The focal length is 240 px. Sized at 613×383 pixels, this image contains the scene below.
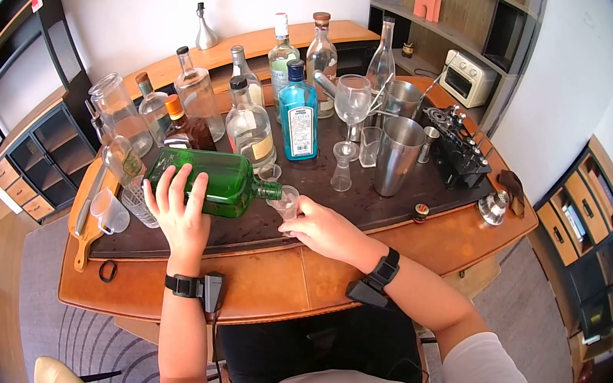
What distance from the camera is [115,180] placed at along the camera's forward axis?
0.49m

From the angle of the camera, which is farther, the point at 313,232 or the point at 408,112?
the point at 408,112

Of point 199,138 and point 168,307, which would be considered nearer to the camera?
point 168,307

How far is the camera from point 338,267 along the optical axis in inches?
16.10

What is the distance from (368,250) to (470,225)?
0.30 metres

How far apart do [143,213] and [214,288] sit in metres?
0.23

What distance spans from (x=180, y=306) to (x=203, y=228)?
13.6 cm

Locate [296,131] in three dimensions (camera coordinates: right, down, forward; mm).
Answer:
(-21, -125, 487)

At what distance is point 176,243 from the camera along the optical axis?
324 millimetres

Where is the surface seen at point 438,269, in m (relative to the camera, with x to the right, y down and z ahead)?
(0.259, 0.156, 0.396)

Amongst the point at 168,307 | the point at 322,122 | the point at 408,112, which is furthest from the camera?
the point at 322,122

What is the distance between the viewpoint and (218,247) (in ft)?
1.44

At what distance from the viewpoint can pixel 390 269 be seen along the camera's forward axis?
0.34 m

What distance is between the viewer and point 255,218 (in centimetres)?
47.2

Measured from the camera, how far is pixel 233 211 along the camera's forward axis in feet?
1.13

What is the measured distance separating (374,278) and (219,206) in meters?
0.27

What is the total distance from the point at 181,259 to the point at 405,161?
422mm

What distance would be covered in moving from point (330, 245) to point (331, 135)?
1.144ft

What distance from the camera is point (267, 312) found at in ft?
1.20

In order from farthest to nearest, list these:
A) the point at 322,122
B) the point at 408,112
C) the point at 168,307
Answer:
the point at 322,122 > the point at 408,112 > the point at 168,307

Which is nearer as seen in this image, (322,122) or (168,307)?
(168,307)

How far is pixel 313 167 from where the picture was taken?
0.56 metres

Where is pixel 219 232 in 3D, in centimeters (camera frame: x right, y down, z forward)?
(-17.9, 8.6, 46.1)
